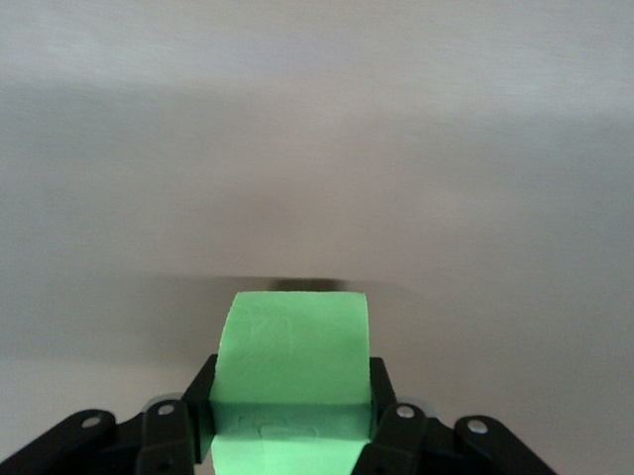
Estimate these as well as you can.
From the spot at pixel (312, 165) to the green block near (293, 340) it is 7.9 cm.
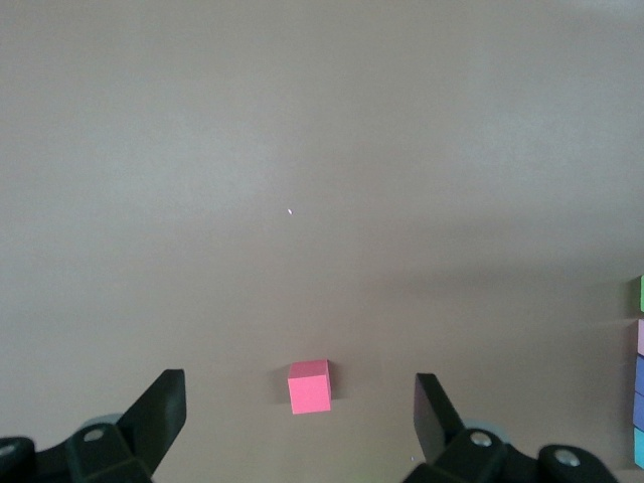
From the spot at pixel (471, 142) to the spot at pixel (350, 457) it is 57.0 cm.
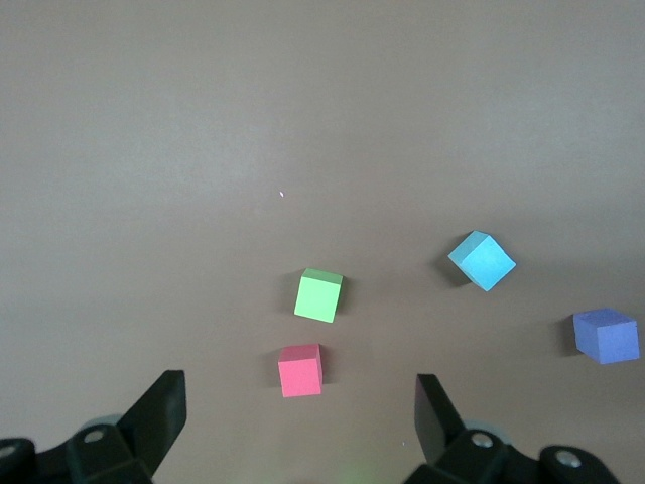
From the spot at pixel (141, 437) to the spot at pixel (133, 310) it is 60.1 cm.
